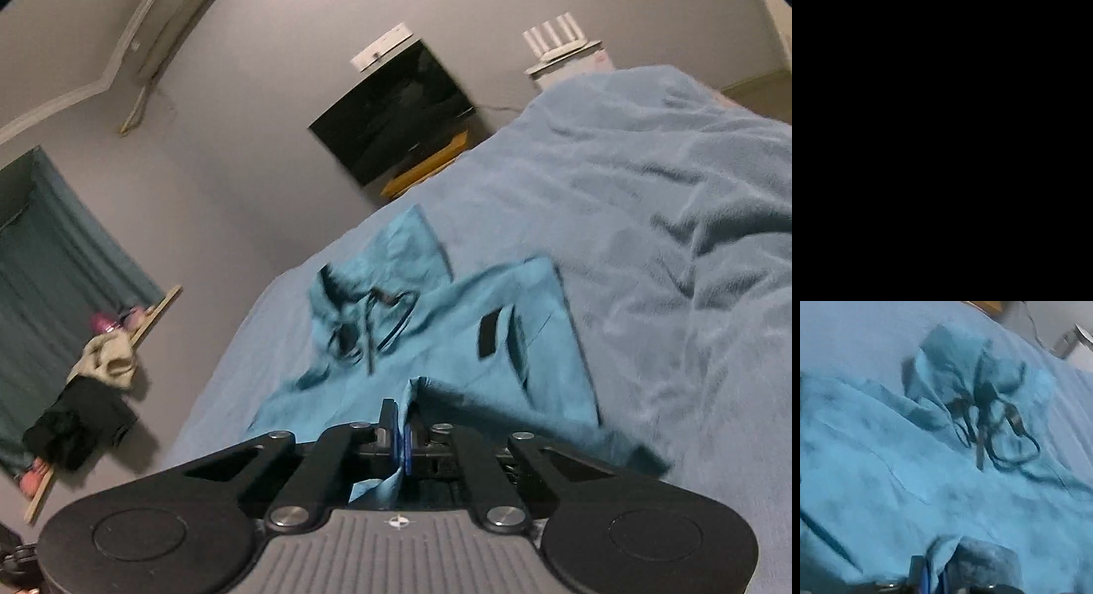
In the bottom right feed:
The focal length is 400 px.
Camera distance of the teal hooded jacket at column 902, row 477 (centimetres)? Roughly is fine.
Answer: Roughly 49 centimetres
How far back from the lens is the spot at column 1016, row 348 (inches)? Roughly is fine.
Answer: Roughly 45 inches
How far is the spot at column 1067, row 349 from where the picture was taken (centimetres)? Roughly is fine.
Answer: Roughly 196 centimetres
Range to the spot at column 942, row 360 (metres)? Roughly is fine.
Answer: Roughly 0.67 metres
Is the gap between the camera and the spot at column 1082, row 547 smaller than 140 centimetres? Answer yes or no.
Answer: Yes
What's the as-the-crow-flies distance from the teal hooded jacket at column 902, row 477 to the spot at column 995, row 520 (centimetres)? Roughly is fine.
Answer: Roughly 15 centimetres
